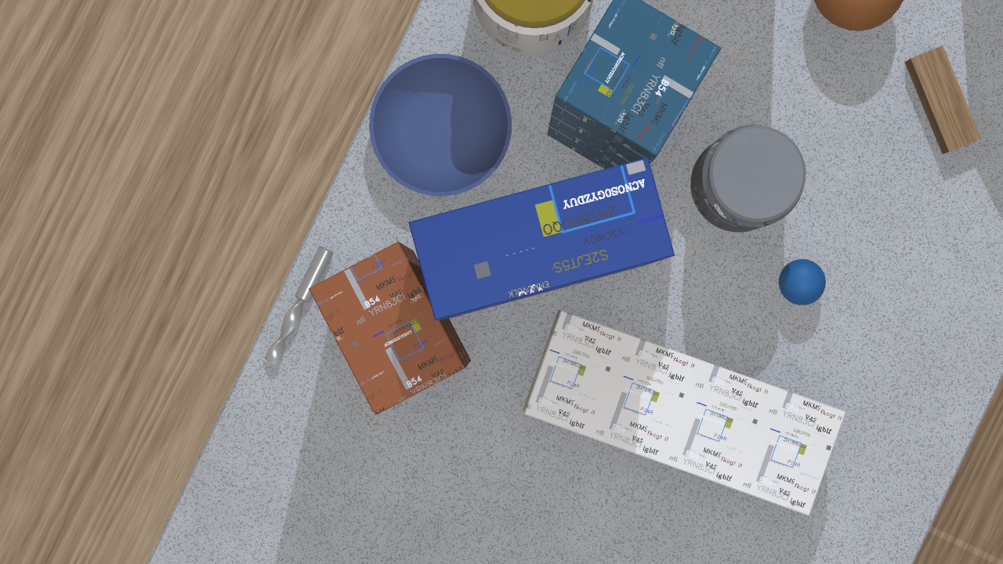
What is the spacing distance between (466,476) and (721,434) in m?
0.193

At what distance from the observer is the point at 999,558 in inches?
74.26

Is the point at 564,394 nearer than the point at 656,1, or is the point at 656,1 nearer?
the point at 564,394

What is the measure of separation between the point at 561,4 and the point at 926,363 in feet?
1.245

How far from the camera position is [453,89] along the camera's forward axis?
3.840ft

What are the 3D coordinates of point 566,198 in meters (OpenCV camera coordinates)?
(0.039, -0.050, 0.949)

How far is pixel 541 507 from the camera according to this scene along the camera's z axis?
1170 millimetres

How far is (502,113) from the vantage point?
1155 millimetres

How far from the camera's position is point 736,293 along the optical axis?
1.172 meters

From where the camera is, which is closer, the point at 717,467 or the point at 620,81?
the point at 620,81

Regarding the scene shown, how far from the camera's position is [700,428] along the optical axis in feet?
3.617

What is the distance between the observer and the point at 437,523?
117.0 centimetres

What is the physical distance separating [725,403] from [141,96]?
103.4cm

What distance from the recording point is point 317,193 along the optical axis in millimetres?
1898

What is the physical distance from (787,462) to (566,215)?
274mm

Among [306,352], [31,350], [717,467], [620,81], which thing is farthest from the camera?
[31,350]

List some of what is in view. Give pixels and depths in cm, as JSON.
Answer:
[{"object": "jar", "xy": [748, 178], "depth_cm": 107.5}, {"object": "bowl", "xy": [440, 124], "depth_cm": 117.1}]

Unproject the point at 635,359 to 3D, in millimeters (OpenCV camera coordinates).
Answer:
(93, 54, 1103)
